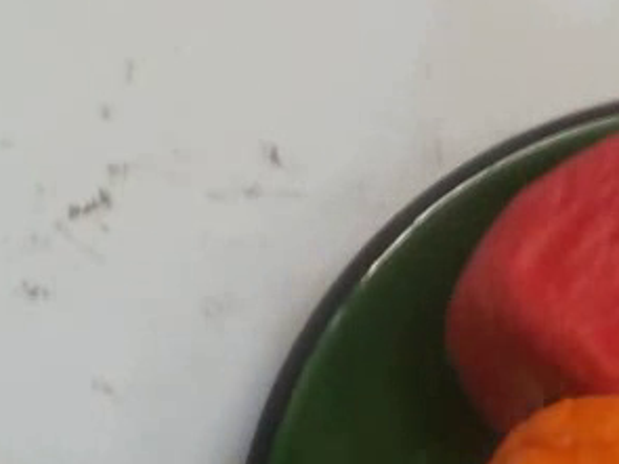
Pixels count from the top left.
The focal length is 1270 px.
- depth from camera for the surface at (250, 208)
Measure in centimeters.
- 33.1 centimeters.
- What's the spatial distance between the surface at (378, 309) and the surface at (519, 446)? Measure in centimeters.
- 10.8 centimeters.
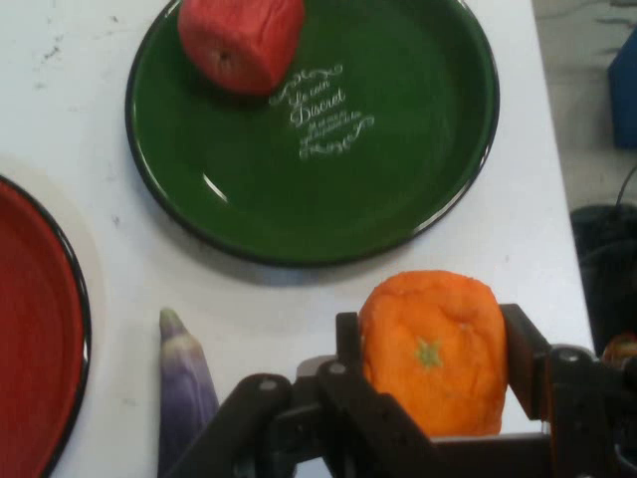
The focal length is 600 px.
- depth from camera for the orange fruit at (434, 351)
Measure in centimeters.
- 16.3 centimeters.
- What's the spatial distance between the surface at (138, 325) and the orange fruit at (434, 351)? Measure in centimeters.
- 23.3 centimeters.
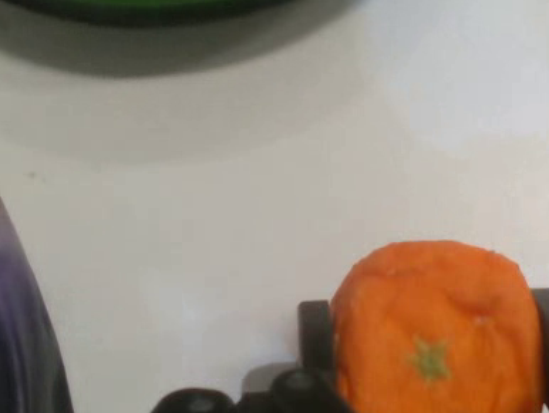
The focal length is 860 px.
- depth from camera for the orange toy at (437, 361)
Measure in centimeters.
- 16.4 centimeters.
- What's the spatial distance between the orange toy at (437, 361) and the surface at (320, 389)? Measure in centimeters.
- 3.9 centimeters.
